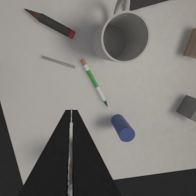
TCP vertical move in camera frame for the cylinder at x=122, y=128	Down.
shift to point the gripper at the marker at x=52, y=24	Left by 4 centimetres, up by 11 centimetres.
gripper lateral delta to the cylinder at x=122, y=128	Right by 10 centimetres.
